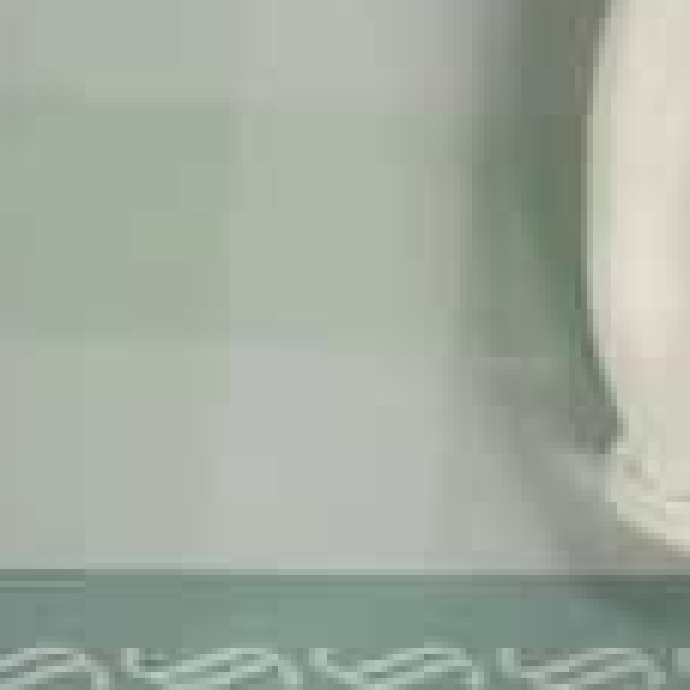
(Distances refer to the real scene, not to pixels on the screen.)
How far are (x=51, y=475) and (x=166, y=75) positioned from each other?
0.234 feet

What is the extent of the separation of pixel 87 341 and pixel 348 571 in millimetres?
67

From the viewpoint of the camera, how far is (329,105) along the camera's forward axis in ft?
0.799

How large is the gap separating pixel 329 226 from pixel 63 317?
49 millimetres

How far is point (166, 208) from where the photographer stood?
239 mm

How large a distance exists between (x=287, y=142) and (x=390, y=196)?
21 millimetres

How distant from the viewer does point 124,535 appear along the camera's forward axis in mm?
250

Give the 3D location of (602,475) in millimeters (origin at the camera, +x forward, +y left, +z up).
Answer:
(273, -48, -25)

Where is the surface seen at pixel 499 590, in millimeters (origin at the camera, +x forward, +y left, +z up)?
(272, -30, -48)

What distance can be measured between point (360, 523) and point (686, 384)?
6.4cm

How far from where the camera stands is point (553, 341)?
0.264 m

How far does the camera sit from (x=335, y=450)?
25.7 cm

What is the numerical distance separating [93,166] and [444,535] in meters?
0.095

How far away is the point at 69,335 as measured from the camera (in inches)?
9.40

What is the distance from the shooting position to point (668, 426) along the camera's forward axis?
0.266m

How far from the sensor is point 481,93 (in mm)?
250

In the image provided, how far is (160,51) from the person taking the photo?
0.768 ft

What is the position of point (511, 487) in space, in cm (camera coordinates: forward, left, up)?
(26.8, -3.1, -2.7)
